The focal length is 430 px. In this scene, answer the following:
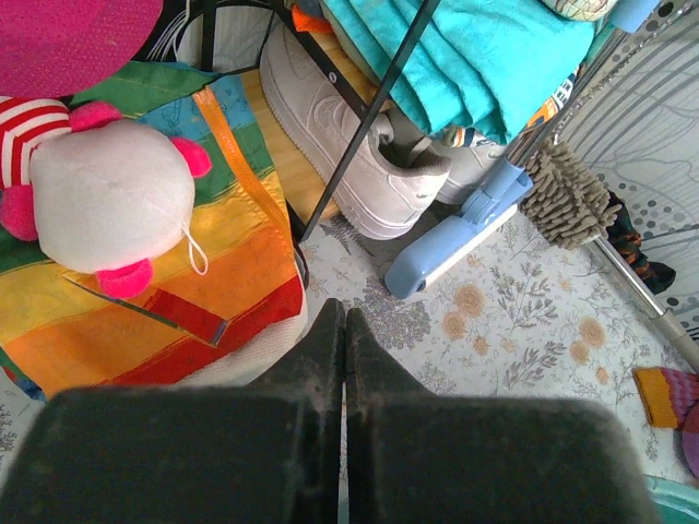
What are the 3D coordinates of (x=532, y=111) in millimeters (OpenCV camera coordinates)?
(131, -112, 298)

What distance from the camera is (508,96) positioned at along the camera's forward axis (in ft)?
0.894

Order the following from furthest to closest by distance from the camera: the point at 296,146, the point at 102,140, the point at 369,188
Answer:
1. the point at 296,146
2. the point at 369,188
3. the point at 102,140

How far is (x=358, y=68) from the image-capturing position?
0.290 meters

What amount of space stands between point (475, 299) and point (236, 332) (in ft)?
0.983

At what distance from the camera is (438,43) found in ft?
0.865

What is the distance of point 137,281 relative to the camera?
0.324 m

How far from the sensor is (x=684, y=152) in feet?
1.897

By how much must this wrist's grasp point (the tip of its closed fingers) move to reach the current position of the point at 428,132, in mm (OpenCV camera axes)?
(55, -105, 129)

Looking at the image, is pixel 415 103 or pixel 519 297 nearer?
pixel 415 103

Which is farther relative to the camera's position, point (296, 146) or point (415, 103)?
point (296, 146)

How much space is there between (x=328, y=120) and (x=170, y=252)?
196 mm

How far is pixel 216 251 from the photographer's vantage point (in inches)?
14.85

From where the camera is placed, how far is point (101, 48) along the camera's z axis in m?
0.273

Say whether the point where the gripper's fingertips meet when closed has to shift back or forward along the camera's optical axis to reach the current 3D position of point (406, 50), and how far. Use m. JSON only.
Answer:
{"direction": "forward", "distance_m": 0.093}

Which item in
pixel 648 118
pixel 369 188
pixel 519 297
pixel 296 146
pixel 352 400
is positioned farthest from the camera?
pixel 648 118

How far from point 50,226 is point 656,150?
0.739 m

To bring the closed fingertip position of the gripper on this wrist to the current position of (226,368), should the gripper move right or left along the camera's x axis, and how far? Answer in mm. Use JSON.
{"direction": "left", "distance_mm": 97}

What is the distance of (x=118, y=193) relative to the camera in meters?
0.300

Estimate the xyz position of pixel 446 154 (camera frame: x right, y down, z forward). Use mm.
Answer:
(102, -119, 441)

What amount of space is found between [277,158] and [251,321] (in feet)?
0.628

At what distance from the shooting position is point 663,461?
0.518 metres

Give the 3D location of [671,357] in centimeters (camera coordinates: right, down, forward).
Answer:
(45.1, 12.4, 58.4)

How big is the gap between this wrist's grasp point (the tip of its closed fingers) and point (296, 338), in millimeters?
251

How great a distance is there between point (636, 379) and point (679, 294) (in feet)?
0.689

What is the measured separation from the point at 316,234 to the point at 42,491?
44.9 centimetres

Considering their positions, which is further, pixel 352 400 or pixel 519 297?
pixel 519 297
